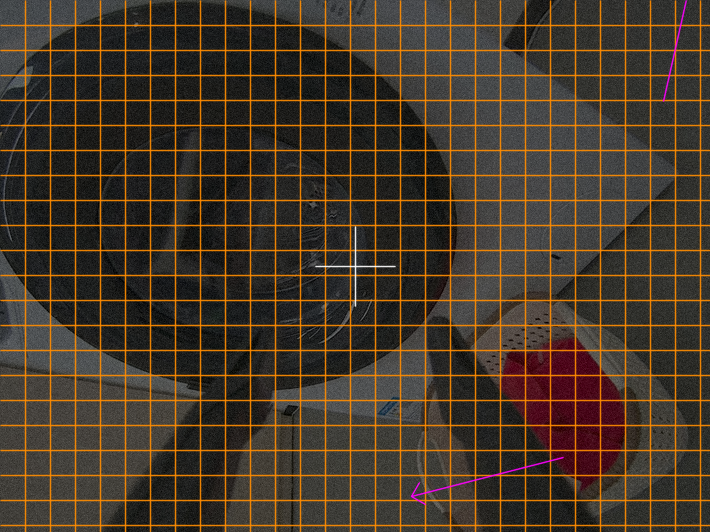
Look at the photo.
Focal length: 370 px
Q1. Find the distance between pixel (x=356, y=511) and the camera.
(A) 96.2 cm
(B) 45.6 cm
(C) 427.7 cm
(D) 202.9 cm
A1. A

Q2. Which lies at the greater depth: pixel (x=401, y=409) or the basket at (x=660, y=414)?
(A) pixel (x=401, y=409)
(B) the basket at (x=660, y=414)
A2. A

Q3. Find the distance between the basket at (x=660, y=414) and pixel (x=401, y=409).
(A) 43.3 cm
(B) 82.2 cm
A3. A

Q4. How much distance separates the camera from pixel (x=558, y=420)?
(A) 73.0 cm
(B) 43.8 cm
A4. B

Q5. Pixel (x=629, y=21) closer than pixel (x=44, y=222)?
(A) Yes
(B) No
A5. B

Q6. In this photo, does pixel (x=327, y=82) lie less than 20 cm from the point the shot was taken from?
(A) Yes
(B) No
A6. B

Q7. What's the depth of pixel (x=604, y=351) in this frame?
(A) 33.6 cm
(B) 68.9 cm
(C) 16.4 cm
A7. A

